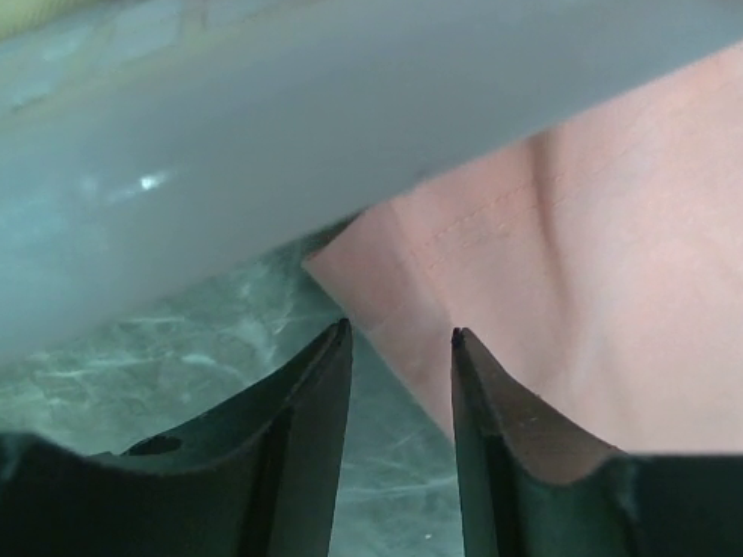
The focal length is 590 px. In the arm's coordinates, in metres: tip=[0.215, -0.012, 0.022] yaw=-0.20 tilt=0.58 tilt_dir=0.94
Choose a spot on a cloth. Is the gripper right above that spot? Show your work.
Cloth: at (678, 263)
Where the gripper would land: (387, 312)
Offset right in the picture: about 0.090 m
Offset up in the picture: about 0.007 m
Picture right, in the arm's axes = (cos(yaw), sin(yaw)) = (cos(-0.20), sin(-0.20)) = (0.980, -0.199)
Picture up, in the arm's axes = (-sin(yaw), cos(yaw)) = (0.199, 0.980)
Move = offset right * picture right + offset up * picture up = 0.090 * (0.980, -0.199) + 0.007 * (0.199, 0.980) = (0.090, -0.011) m
Target = tip + move = (0.215, -0.012) + (0.090, -0.011) = (0.305, -0.023) m
Length of the move = sqrt(0.090^2 + (-0.011)^2) = 0.091 m
Lined up (within 0.02 m)? 0.091 >= 0.02, so no
